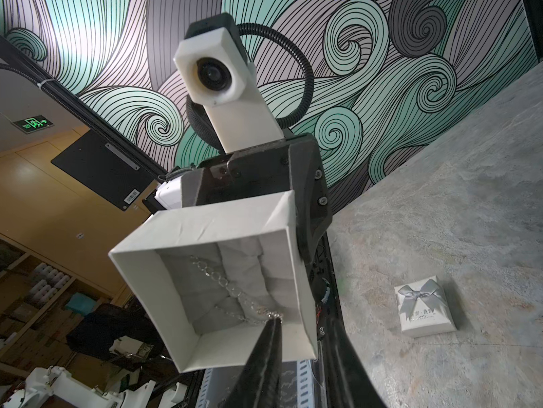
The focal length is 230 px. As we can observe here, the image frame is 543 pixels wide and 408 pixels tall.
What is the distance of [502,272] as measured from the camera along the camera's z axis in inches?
12.26

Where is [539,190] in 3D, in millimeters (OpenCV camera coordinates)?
(458, -20, 338)

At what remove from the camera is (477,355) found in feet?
0.92

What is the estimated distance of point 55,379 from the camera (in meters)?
0.80

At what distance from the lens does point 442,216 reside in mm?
443

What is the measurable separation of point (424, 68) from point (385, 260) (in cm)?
50.4

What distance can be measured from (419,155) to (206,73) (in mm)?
656

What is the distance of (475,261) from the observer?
1.141 ft

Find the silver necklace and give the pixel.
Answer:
[228,286]

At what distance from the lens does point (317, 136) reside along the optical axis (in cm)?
68.8

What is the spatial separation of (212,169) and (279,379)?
0.14 meters

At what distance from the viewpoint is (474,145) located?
1.614 feet

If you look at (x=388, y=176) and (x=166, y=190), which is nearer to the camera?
(x=166, y=190)

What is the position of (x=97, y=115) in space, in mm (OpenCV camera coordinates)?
(-503, -241, 733)

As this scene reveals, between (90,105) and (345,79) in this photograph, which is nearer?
(345,79)

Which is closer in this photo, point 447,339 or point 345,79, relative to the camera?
point 447,339

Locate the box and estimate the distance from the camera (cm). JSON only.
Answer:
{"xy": [142, 276], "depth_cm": 10.6}

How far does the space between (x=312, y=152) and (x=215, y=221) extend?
0.08 meters

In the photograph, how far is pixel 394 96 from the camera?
2.028ft
